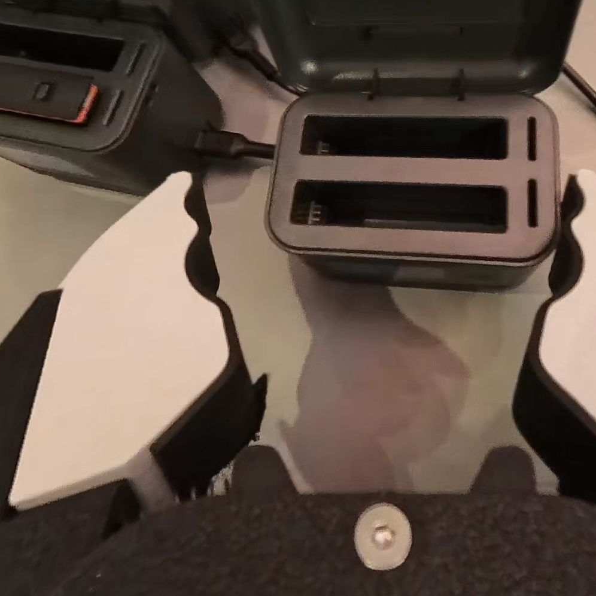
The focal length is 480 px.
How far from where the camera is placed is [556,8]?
3.50 inches

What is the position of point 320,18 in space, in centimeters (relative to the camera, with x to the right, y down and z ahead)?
(0.6, -7.0, 10.9)

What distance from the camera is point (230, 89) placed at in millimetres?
195

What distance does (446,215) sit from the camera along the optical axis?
129 mm

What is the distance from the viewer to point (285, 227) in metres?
0.123

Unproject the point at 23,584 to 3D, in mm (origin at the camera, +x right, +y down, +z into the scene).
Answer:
(-26, 27, 62)

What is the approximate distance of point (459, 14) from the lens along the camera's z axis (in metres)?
0.098

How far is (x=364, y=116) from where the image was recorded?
0.121 metres

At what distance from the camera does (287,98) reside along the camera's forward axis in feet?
0.612

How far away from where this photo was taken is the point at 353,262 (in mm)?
127

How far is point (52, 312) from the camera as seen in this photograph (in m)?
0.091
